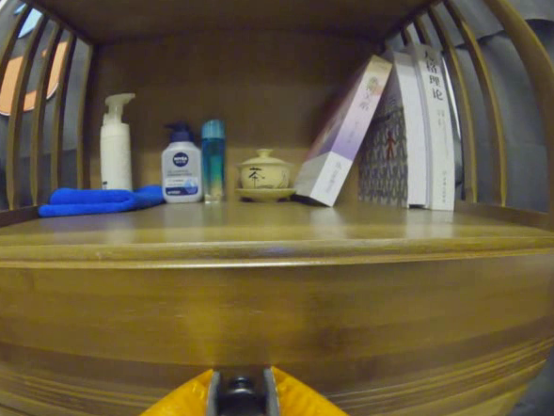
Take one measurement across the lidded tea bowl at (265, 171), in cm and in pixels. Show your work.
Real span ≈ 7.2 cm
Opposite edges: (239, 174), (291, 176)
Span in the image = √((291 − 239)² + (176 − 174)²) = 52 px
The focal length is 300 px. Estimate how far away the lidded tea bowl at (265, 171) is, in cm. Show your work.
Distance = focal length × real span ÷ span in the image = 300 × 7.2 ÷ 52 = 41.5 cm
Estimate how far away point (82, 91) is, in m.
0.396
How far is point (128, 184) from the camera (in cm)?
40.2
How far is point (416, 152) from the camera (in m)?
0.297
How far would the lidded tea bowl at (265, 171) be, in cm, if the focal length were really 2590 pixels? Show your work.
Distance = focal length × real span ÷ span in the image = 2590 × 7.2 ÷ 52 = 358.6 cm
